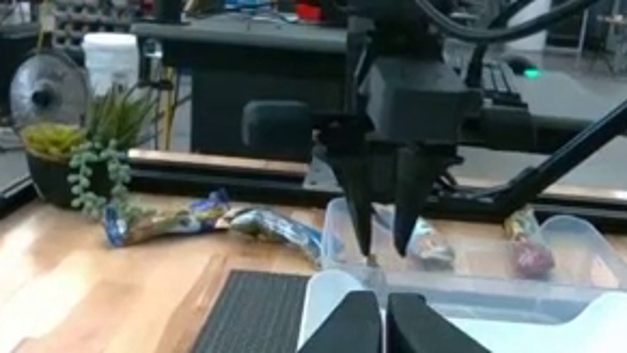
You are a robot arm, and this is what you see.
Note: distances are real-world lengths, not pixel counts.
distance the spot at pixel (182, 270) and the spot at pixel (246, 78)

624 millimetres

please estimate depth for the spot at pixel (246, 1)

1392 millimetres

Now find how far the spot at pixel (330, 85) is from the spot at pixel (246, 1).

408 millimetres

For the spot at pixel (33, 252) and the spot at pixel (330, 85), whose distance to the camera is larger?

the spot at pixel (330, 85)

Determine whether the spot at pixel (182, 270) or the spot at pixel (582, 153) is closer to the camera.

the spot at pixel (182, 270)

